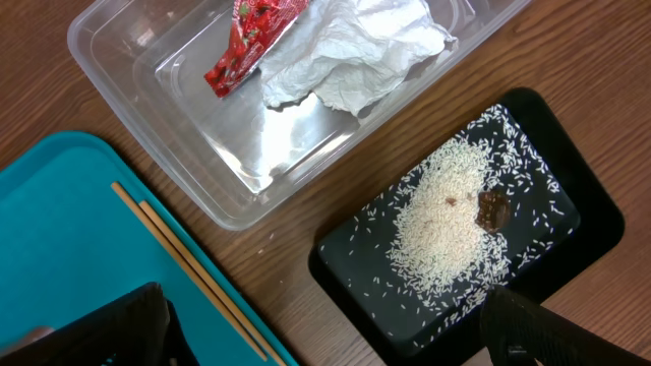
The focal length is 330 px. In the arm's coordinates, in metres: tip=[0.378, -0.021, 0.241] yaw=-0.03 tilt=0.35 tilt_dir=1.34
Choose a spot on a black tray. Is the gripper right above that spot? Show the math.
Black tray: pixel (593, 219)
Spot straight below the gripper: (306, 194)
Error right in the image ≈ 0.302 m
Error up in the image ≈ -0.025 m
Image right, in the arm's axes = (cos(yaw), sin(yaw)) = (cos(-0.03), sin(-0.03)) = (1.000, -0.030)
Image up, in the arm's axes = (-sin(yaw), cos(yaw)) = (0.030, 1.000)
Move = error right × image right + error up × image up = 0.302 × (1.000, -0.030) + (-0.025) × (0.030, 1.000) = (0.301, -0.034) m
Target = tip + move = (0.378, -0.021) + (0.301, -0.034) = (0.679, -0.055) m
Distance to move = √(0.301² + (-0.034)²) = 0.303 m
Lined up (within 0.02 m)? 0.303 ≥ 0.02, so no
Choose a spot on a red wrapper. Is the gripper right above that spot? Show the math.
Red wrapper: pixel (262, 16)
Spot straight below the gripper: (306, 194)
Error right in the image ≈ -0.039 m
Error up in the image ≈ 0.161 m
Image right, in the arm's axes = (cos(yaw), sin(yaw)) = (cos(-0.03), sin(-0.03)) = (1.000, -0.030)
Image up, in the arm's axes = (-sin(yaw), cos(yaw)) = (0.030, 1.000)
Move = error right × image right + error up × image up = -0.039 × (1.000, -0.030) + 0.161 × (0.030, 1.000) = (-0.034, 0.162) m
Target = tip + move = (0.378, -0.021) + (-0.034, 0.162) = (0.344, 0.141) m
Distance to move = √((-0.034)² + 0.162²) = 0.166 m
Lined up (within 0.02 m)? 0.166 ≥ 0.02, so no
